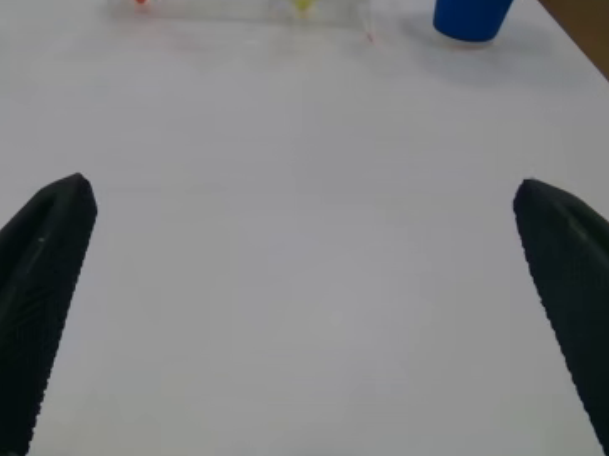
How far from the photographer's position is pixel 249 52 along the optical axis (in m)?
0.463

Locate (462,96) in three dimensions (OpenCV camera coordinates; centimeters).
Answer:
(12.5, -10.5, 44.2)

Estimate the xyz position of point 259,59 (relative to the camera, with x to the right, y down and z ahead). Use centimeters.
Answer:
(-3.9, -14.2, 45.5)

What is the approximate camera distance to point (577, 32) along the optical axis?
7.589 feet

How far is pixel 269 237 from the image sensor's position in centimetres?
31.4

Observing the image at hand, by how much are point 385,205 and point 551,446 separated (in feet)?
0.516

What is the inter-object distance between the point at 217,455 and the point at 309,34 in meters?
0.384

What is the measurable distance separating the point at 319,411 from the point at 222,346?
0.055 m

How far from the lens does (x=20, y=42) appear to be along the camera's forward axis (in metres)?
0.440

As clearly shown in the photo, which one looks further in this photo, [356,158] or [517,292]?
[356,158]

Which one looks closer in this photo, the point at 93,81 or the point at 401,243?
the point at 401,243

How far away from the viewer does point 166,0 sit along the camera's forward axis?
0.502 meters

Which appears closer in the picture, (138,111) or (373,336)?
(373,336)

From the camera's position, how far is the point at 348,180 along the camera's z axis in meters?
0.356

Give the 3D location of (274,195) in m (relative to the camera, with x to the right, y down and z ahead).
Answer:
(-0.019, -0.020, 0.339)

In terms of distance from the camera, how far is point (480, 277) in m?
0.310

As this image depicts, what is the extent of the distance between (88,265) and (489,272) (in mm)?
221

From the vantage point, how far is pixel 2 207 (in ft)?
1.006

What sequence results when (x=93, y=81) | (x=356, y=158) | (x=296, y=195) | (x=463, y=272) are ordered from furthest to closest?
1. (x=93, y=81)
2. (x=356, y=158)
3. (x=296, y=195)
4. (x=463, y=272)

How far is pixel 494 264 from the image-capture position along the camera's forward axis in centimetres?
31.8

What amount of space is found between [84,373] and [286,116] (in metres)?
0.234

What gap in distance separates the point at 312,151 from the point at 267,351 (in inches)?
6.31

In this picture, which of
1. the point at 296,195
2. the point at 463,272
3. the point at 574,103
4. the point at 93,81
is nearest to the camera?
the point at 463,272
